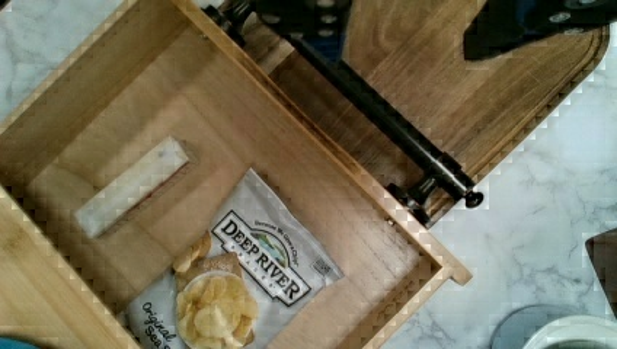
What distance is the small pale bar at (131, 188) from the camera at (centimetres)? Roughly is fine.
It's roughly 42 centimetres from the lens.
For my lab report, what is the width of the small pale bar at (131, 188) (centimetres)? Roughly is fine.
Just about 3 centimetres.
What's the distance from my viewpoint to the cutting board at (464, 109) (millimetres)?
Looks like 444 millimetres.
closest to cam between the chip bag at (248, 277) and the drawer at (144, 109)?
The chip bag, it seems.
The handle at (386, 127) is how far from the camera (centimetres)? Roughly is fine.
Roughly 38 centimetres.
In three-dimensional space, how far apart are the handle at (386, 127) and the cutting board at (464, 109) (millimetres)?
approx 111 millimetres
